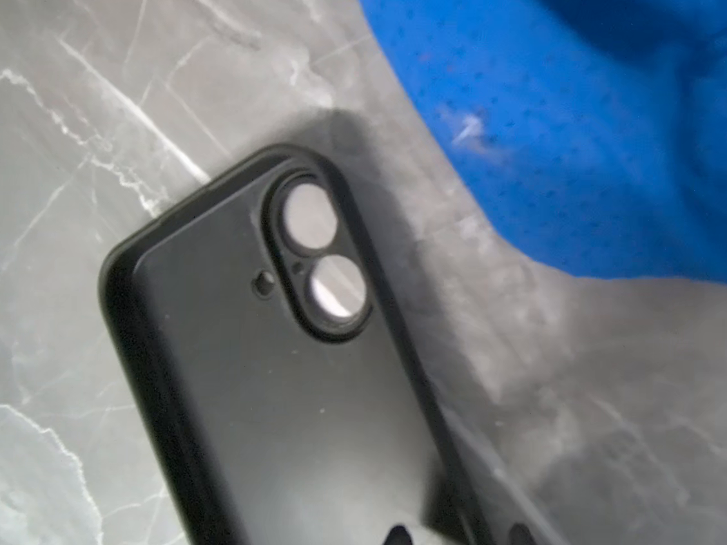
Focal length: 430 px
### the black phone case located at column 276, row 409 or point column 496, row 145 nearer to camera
Point column 496, row 145

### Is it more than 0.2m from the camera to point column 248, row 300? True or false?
False

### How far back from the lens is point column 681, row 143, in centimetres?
~6.1cm

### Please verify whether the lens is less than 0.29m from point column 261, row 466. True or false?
True

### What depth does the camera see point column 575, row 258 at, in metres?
~0.077m

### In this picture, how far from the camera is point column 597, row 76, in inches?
~2.2in

